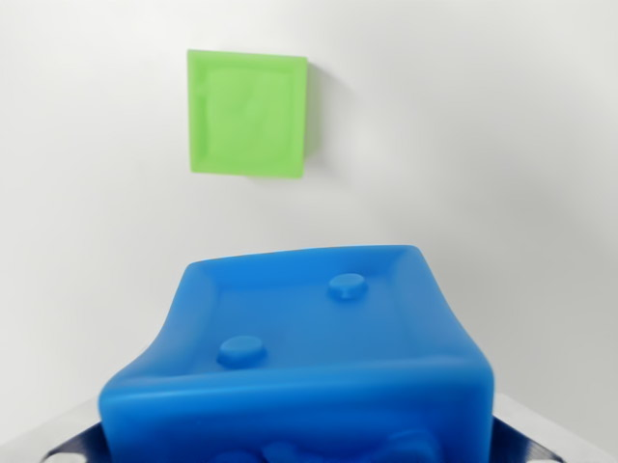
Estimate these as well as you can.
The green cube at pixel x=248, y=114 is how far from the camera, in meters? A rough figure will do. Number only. 0.23
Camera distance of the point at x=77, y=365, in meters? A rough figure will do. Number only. 0.32
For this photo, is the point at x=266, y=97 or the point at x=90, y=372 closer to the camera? point at x=266, y=97
